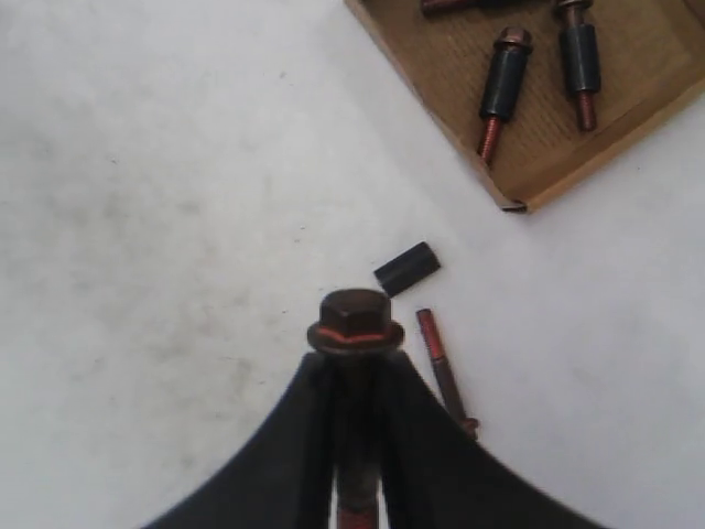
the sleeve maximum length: 0.03 meters
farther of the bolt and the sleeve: the sleeve
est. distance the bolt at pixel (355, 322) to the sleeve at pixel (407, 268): 0.18 meters
